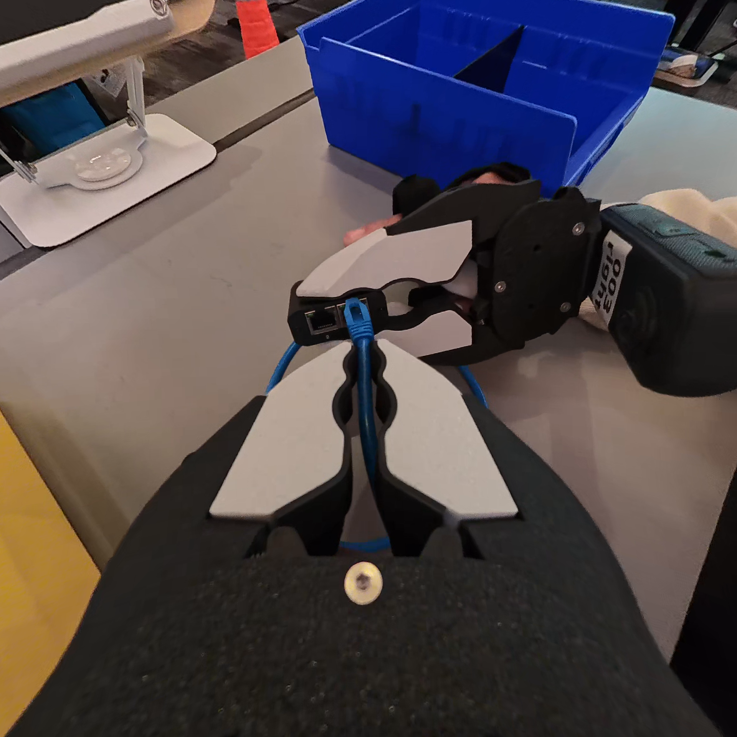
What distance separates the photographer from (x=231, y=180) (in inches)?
14.33

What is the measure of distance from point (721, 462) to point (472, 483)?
254mm

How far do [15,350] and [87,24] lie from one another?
0.864ft

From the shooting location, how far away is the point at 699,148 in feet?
1.173

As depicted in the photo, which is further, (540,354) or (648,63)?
(648,63)

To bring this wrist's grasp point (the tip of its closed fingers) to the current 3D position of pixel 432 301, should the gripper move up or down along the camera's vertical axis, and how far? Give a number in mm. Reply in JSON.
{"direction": "up", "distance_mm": 29}

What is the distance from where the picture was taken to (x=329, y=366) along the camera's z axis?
108mm

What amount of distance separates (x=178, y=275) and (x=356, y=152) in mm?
249

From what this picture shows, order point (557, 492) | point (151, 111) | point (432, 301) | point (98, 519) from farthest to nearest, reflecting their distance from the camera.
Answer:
1. point (151, 111)
2. point (98, 519)
3. point (432, 301)
4. point (557, 492)

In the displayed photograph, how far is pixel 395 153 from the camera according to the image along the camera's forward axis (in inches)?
13.15

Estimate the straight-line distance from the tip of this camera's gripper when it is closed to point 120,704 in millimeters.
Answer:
120

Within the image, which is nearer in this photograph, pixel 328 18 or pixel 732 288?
pixel 732 288

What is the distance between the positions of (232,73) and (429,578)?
69.9 centimetres

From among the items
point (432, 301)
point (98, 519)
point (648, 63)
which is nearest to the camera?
point (432, 301)

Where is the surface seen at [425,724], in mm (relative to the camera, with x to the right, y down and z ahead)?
(7, 42, 37)

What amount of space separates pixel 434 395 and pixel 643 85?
448 mm

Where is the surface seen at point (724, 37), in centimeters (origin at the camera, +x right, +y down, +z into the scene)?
(220.2, -204.6, 191.3)

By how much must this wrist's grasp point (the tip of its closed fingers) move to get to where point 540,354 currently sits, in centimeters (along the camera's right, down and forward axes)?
(13.8, -0.1, 10.3)

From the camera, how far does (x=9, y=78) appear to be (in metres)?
0.222

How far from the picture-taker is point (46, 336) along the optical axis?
272 mm

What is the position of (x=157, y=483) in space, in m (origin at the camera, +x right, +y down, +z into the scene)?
(-0.145, 0.079, 0.213)

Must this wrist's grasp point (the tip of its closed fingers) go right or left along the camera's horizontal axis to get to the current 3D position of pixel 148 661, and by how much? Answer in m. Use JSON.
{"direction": "left", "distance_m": 0.028}

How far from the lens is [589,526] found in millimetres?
61

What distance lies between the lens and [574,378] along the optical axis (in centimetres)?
23.6

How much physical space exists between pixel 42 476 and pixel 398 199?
0.299 metres

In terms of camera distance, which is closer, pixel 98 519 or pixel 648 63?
pixel 98 519

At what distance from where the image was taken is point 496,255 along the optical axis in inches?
5.96
